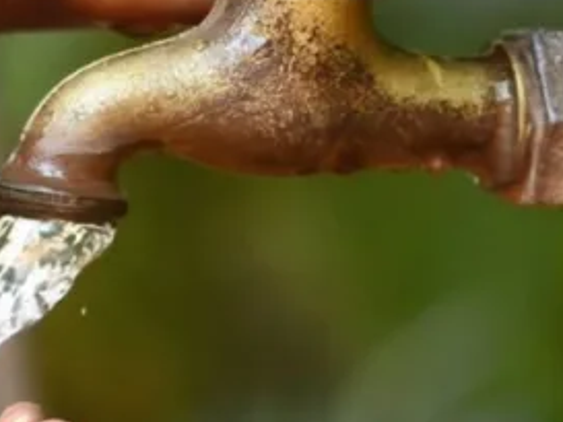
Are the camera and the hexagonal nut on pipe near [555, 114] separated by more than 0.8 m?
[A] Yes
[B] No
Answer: B
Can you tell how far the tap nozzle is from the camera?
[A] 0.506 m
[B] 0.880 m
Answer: A
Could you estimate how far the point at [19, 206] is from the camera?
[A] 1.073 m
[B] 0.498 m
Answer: B
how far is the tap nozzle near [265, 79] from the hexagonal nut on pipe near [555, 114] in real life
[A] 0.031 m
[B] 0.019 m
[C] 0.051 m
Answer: C
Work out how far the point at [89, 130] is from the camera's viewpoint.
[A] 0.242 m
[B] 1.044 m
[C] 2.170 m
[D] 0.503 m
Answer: D
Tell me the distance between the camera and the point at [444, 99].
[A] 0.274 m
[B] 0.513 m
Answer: B
